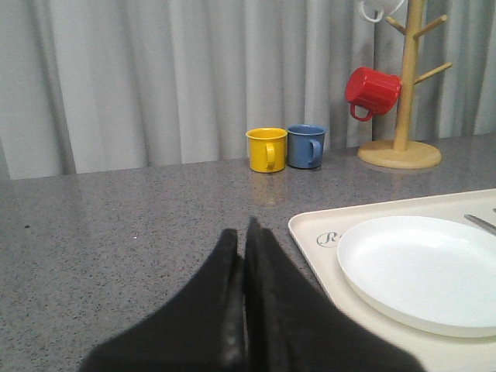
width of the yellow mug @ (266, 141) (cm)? 6.6 centimetres.
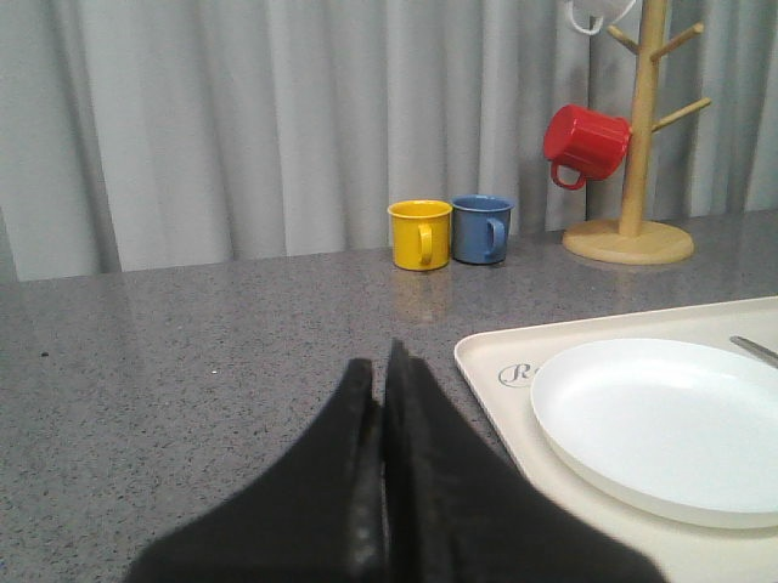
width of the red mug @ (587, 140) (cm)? 8.9 centimetres.
